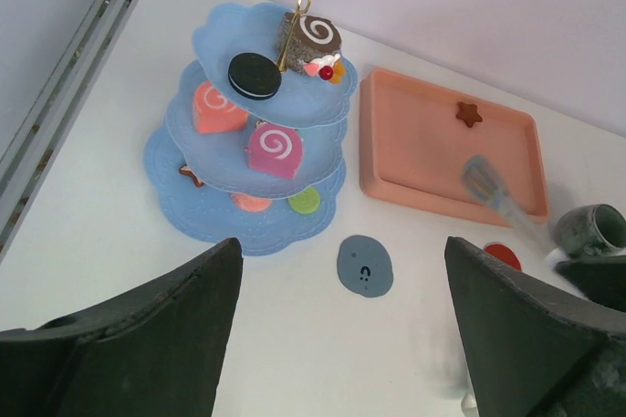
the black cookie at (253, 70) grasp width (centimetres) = 4.5
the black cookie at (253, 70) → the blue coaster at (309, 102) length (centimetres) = 5.7
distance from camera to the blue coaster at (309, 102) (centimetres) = 36.5
